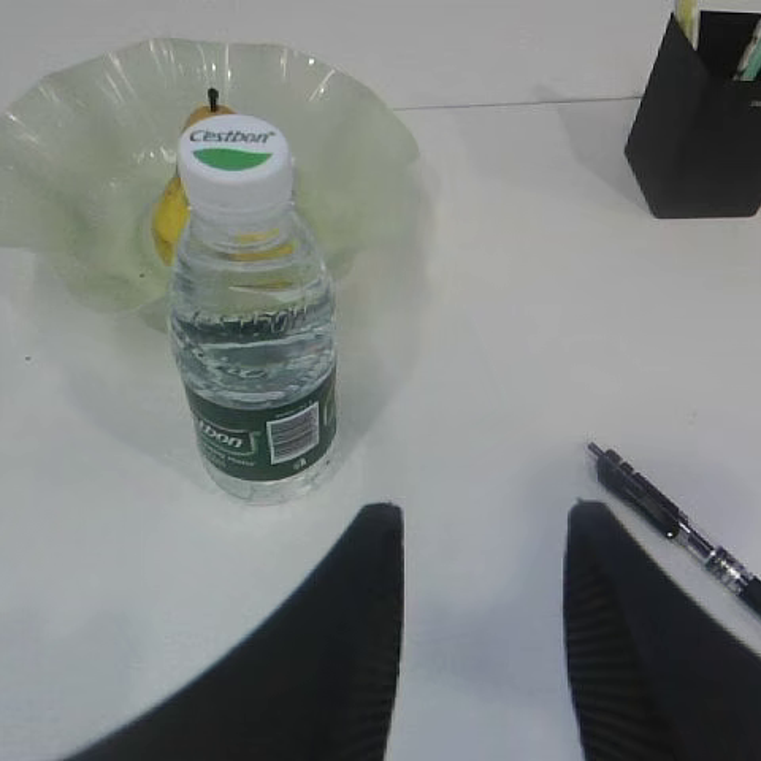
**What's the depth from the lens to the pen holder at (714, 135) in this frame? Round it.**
Approx. 46 centimeters.

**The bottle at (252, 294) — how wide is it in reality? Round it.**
Approx. 5 centimeters.

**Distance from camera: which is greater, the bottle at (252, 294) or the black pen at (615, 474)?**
The black pen.

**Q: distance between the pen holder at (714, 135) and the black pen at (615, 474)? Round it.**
Approx. 22 centimeters.

